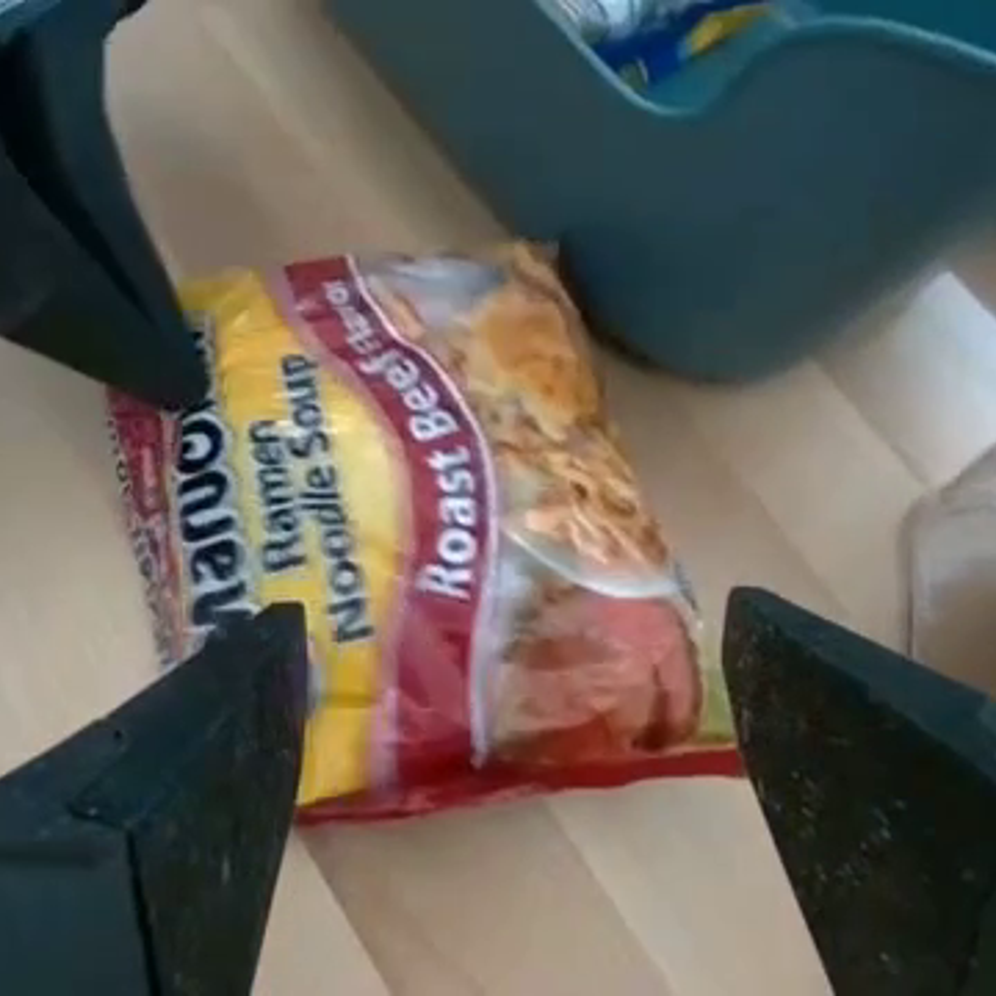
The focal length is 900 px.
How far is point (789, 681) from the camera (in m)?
0.088
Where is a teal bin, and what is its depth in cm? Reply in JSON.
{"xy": [748, 195], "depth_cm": 18.7}
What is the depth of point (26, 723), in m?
0.180
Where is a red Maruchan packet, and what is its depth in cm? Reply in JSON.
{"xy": [391, 485], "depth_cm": 17.4}
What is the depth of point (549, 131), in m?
0.220
